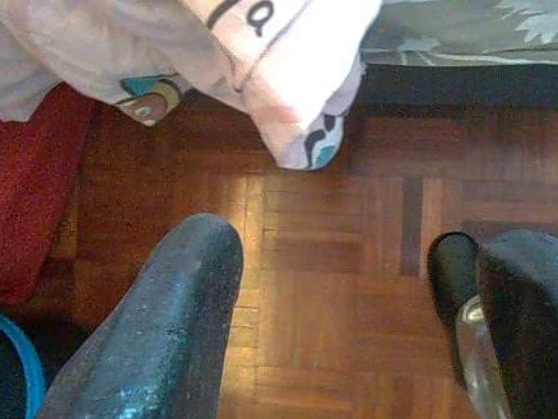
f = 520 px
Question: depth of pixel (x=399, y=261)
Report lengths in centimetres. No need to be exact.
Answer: roughly 65 centimetres

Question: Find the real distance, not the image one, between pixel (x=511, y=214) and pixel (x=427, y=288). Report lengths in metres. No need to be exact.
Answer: roughly 0.14 metres

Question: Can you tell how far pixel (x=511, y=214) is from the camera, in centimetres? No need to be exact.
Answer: roughly 63 centimetres

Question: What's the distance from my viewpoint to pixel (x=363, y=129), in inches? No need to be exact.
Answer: roughly 26 inches

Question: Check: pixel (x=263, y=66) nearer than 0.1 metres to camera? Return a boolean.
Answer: false

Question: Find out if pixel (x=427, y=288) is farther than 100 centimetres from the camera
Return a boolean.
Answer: false

